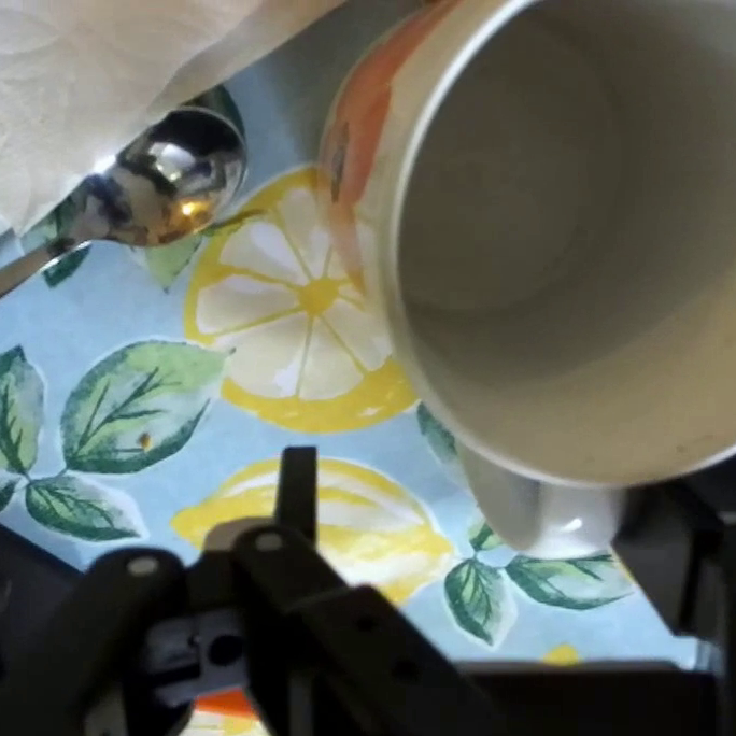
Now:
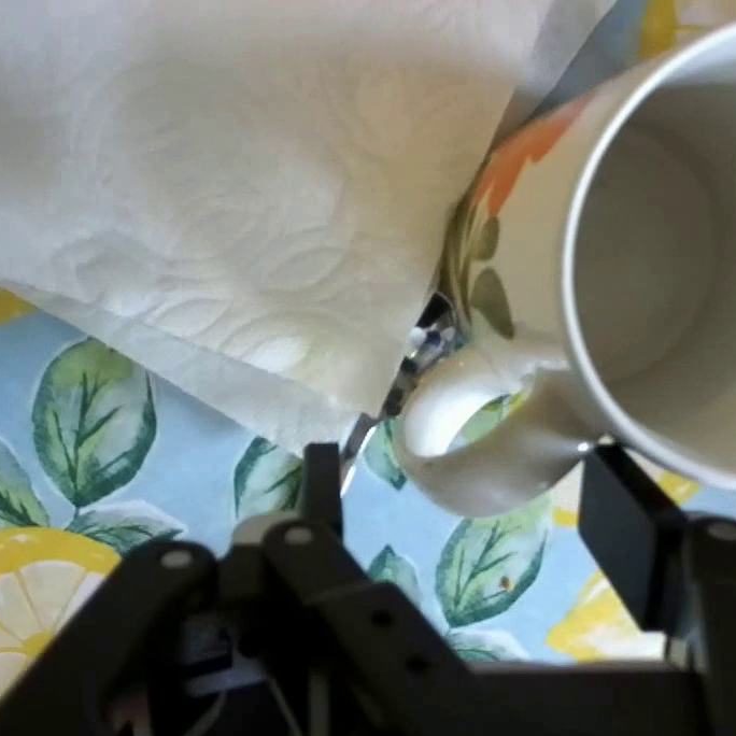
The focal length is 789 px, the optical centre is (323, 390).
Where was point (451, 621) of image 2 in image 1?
[69, 461]
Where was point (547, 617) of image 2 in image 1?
[181, 496]
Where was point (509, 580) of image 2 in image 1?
[150, 439]
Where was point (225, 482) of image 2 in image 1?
out of view
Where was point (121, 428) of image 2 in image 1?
out of view
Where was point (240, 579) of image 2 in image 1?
on the gripper
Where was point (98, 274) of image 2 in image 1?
out of view
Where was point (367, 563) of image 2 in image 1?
out of view
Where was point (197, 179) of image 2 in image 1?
out of view
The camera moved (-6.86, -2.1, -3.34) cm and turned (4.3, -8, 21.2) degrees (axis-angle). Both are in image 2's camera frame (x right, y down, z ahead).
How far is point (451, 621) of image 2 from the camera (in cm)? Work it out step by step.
Match in image 1: (69, 461)
Lens distortion: small
Without the rotation = (69, 461) rotated by (-4.3, 8, -21.2) degrees = (233, 583)
Disparity in x = 233 − 451 = -218 px
Pixels from centre = 233 − 323 = -90 px
Depth = (focal length × move right − pixels from centre × move ahead) / disparity = (789 × (-6.86) − (-90) × (-3.34)) / (-218) = (-5412.54 − 300.6) / (-218) = -5713.14 / (-218) = 26.2 cm
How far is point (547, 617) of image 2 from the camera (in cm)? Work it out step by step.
Match in image 1: (181, 496)
Lens distortion: small
Without the rotation = (181, 496) rotated by (-4.3, 8, -21.2) degrees = (348, 579)
Disparity in x = 348 − 547 = -199 px
Pixels from centre = 348 − 323 = 25 px
Depth = (focal length × move right − pixels from centre × move ahead) / disparity = (789 × (-6.86) − 25 × (-3.34)) / (-199) = (-5412.54 − (-83.5)) / (-199) = -5329.04 / (-199) = 26.8 cm
